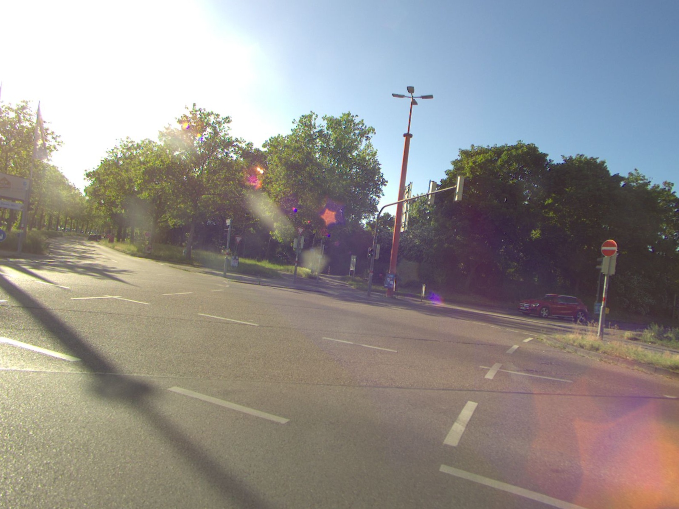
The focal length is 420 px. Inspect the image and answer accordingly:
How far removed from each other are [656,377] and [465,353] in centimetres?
382

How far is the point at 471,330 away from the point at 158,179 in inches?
1469

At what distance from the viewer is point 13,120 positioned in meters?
34.1

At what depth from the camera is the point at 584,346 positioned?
10.4 meters

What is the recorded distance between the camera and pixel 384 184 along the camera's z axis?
4329 centimetres

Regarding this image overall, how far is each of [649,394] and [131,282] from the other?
47.8 ft

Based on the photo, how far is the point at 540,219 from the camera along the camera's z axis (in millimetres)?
34628

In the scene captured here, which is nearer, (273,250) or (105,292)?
(105,292)

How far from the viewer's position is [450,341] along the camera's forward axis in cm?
958

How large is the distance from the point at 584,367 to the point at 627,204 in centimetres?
2970

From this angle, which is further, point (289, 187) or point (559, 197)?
point (289, 187)

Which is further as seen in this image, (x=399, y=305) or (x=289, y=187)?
(x=289, y=187)

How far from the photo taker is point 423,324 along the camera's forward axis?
1259 centimetres

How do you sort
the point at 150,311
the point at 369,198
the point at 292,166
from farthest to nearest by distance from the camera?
the point at 369,198, the point at 292,166, the point at 150,311

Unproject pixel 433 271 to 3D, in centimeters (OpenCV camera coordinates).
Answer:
(823, 141, 3615)

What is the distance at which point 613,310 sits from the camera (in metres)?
36.3

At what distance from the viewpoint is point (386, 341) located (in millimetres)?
8448

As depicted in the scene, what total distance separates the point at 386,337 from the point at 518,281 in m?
33.4

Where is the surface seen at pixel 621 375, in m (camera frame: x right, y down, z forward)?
(5.50, 2.27, 7.80)

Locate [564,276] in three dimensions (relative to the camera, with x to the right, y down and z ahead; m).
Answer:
(21.07, 1.96, 38.00)

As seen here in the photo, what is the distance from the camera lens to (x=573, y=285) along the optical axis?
3903 cm

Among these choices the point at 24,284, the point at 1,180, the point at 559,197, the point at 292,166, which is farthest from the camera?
the point at 292,166

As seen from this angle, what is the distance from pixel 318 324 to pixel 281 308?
2760mm
